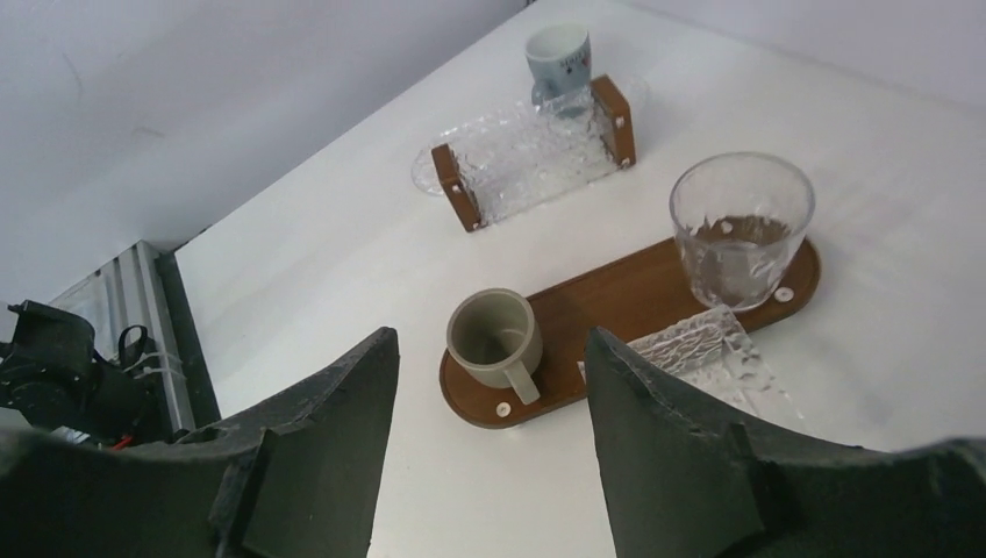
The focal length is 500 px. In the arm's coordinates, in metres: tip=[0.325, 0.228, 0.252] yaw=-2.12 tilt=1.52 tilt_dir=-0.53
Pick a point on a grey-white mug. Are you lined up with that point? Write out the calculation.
Grey-white mug: at (491, 334)
Spot straight below the gripper: (612, 506)
Gap right in the image ≈ -0.074 m
Gap up in the image ≈ 0.125 m
Image right, in the arm's axes = (cos(yaw), sin(yaw)) = (cos(-2.12), sin(-2.12)) = (-0.522, -0.853)
Image up, in the arm's axes = (-sin(yaw), cos(yaw)) = (0.853, -0.522)
Move = gap right · image right + gap up · image up = -0.074 · (-0.522, -0.853) + 0.125 · (0.853, -0.522) = (0.145, -0.002) m
Target = tip + move = (0.325, 0.228) + (0.145, -0.002) = (0.470, 0.226) m
Distance to move = √(0.145² + (-0.002)²) = 0.145 m
Lined up (within 0.02 m)? 0.145 ≥ 0.02, so no
